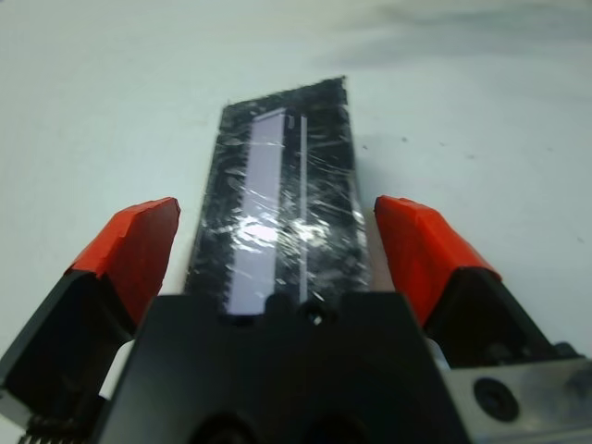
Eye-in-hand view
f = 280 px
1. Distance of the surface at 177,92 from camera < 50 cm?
Yes
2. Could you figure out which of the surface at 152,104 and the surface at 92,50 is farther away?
The surface at 92,50
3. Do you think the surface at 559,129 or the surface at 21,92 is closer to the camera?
The surface at 559,129
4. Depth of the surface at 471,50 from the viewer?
17.3 cm
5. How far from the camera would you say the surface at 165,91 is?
19.7 cm
